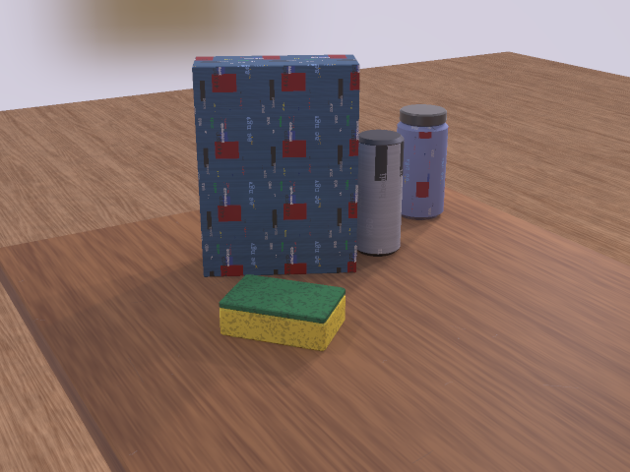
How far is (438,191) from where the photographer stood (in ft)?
3.414

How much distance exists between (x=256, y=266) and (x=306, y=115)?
0.171m

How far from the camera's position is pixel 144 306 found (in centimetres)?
83.4

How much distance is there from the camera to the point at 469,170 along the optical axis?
3.958m

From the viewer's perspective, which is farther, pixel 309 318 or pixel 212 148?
pixel 212 148

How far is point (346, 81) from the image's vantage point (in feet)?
2.719

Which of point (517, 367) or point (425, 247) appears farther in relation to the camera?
point (425, 247)

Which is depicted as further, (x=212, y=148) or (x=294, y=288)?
(x=212, y=148)

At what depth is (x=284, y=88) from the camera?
32.56 inches

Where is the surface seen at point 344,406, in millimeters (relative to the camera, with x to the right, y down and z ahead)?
(23, 135, 669)

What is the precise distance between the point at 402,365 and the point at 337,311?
0.268ft

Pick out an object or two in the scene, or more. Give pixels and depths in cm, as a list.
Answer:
- box (278, 163): 85.5 cm
- sponge (283, 312): 74.7 cm

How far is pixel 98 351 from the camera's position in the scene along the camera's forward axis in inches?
29.56

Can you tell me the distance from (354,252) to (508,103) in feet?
14.950

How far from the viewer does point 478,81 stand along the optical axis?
5866 millimetres

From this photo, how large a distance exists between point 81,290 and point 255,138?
0.237 metres

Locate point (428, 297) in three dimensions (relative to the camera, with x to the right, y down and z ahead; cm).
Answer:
(11.4, 6.2, 85.1)

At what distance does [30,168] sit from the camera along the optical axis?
13.117ft
